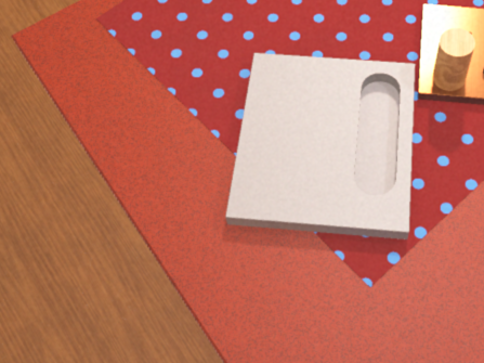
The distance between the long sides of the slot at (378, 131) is 3.8 centimetres.
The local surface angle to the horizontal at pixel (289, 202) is 0 degrees.
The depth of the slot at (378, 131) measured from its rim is 1.5 centimetres.
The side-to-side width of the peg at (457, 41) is 3.3 centimetres.
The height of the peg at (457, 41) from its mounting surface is 5.6 centimetres.
